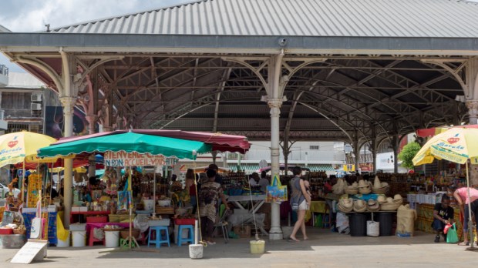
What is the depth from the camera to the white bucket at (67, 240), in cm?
1159.4
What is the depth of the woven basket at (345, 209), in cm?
1338.7
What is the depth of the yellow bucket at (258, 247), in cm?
1053.1
